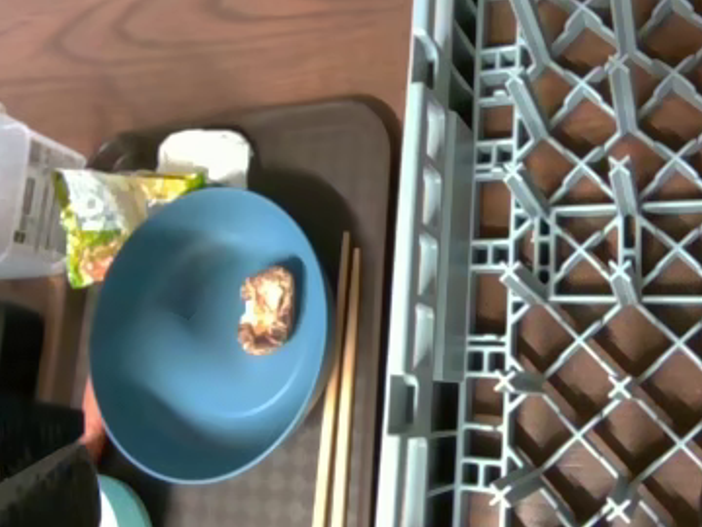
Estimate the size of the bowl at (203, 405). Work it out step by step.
True size ~ 20.2 cm
Edges: (191, 482), (228, 188)
Size in the image = sqrt((228 - 191)**2 + (482 - 188)**2) = 296 px
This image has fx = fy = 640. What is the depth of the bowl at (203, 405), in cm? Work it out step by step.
Distance = focal length * true size / size in the image = 640 * 20.2 / 296 = 43.7 cm
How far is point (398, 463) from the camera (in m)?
0.310
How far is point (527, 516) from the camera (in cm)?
36.9
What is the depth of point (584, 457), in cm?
36.4
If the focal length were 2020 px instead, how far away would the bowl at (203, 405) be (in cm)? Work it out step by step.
Distance = focal length * true size / size in the image = 2020 * 20.2 / 296 = 137.9 cm
